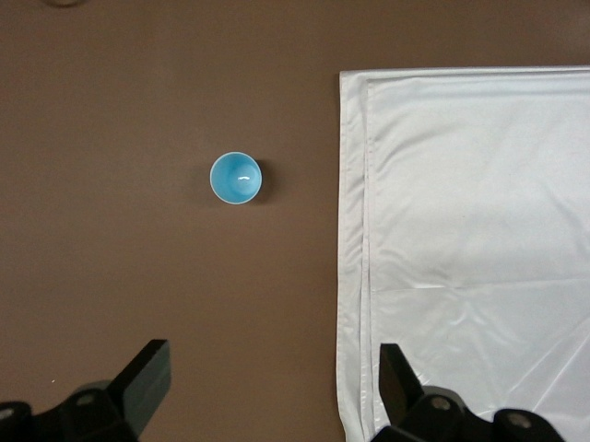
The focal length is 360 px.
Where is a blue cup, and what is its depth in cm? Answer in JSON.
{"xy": [236, 175], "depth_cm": 60.4}
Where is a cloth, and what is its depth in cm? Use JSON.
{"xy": [464, 212], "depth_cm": 60.3}
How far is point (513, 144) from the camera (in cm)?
58.9
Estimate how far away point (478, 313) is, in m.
0.62
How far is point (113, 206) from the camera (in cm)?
61.9
